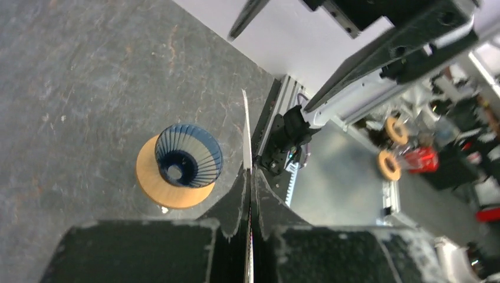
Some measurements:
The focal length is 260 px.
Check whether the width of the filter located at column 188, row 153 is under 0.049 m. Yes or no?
no
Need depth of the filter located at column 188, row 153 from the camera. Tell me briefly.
0.401 m or so.
